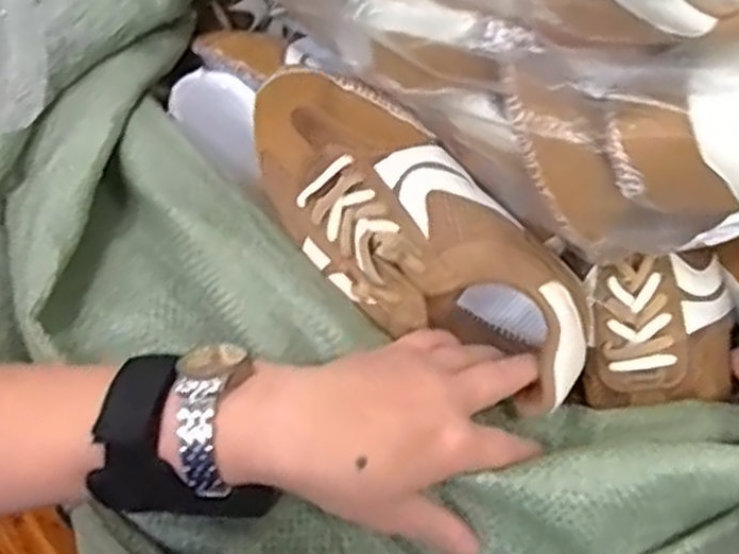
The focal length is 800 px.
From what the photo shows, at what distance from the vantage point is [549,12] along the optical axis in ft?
0.915

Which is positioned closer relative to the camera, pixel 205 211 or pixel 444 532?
pixel 444 532

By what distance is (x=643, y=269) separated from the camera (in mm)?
448

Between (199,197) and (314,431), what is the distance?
0.561ft

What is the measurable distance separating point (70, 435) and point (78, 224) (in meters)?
0.170

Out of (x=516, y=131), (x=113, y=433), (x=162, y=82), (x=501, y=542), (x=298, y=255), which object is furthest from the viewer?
(x=162, y=82)

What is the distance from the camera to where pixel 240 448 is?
1.027 ft

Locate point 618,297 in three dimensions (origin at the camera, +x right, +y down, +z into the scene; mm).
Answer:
(143, 12, 450)

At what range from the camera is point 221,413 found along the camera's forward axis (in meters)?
0.316

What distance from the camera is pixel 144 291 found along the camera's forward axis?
456 mm

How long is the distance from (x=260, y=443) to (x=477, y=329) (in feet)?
0.593

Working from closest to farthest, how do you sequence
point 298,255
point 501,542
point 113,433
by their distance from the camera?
1. point 113,433
2. point 501,542
3. point 298,255

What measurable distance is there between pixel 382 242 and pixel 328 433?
0.121m

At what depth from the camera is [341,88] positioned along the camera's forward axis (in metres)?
0.434

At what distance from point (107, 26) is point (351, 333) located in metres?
0.266

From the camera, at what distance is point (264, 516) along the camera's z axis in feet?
1.250

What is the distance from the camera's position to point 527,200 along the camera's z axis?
1.353 ft

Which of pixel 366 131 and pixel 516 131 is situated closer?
pixel 516 131

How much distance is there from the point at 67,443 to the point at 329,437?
9.9 cm

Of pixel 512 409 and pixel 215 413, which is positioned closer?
pixel 215 413

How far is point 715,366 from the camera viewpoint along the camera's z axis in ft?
1.365

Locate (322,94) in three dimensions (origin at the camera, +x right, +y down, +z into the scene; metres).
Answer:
(-0.025, -0.098, 0.428)

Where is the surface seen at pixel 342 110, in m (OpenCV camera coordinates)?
(-0.014, -0.090, 0.431)
